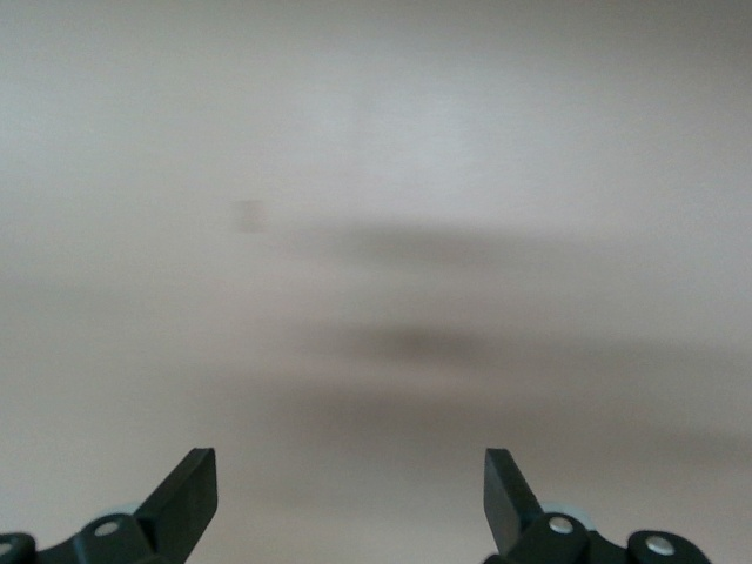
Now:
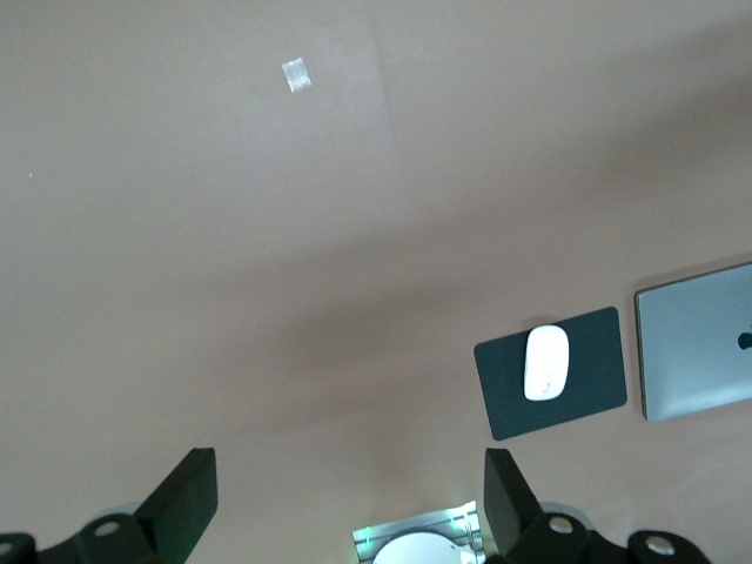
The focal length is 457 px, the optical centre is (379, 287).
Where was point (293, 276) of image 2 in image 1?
[175, 428]
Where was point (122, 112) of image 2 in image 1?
[45, 194]
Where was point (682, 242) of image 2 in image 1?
out of view
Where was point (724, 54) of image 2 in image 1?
out of view
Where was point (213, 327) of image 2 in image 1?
[75, 445]
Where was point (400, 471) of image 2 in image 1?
out of view
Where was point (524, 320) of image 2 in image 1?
out of view
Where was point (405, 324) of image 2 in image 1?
[287, 528]
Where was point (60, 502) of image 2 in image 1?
out of view
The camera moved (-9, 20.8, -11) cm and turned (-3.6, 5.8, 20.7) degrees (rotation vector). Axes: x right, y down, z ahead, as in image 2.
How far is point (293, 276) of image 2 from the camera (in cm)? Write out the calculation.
In image 1: (175, 428)
Lens distortion: small
With the camera's turn undone = (175, 428) rotated by (3.6, -5.8, -20.7) degrees = (184, 476)
Shift in y = 476 - 276 = 200 px
Pixels from centre = 476 - 287 = 189 px
Depth = (focal length * move down - pixels from centre * move ahead) / shift = (457 * 20.8 - 189 * (-11)) / 200 = (9505.6 - (-2079)) / 200 = 11584.6 / 200 = 57.9 cm
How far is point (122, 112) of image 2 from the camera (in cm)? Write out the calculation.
In image 1: (45, 194)
Lens distortion: small
With the camera's turn undone = (45, 194) rotated by (3.6, -5.8, -20.7) degrees = (-52, 300)
Shift in y = 300 - 112 = 188 px
Pixels from centre = 300 - 287 = 13 px
Depth = (focal length * move down - pixels from centre * move ahead) / shift = (457 * 20.8 - 13 * (-11)) / 188 = (9505.6 - (-143)) / 188 = 9648.6 / 188 = 51.3 cm
